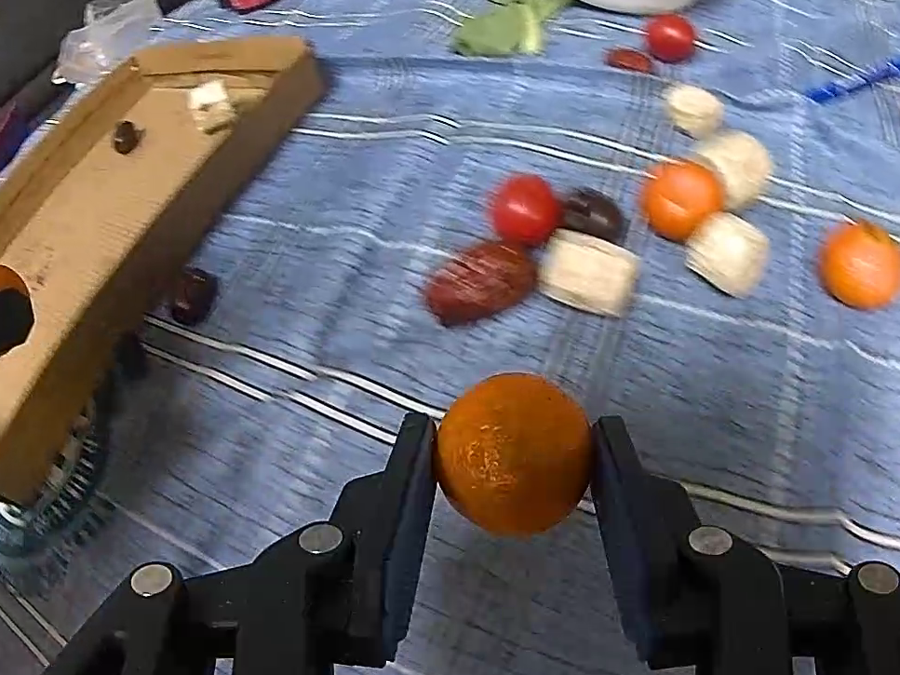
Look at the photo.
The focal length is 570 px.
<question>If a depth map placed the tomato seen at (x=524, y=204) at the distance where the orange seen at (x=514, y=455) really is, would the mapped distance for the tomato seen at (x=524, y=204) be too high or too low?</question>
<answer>Too low</answer>
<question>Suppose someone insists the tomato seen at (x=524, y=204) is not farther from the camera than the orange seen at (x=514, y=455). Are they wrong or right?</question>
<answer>Wrong</answer>
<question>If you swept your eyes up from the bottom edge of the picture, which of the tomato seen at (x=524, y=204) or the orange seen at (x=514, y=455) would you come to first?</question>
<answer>The orange</answer>
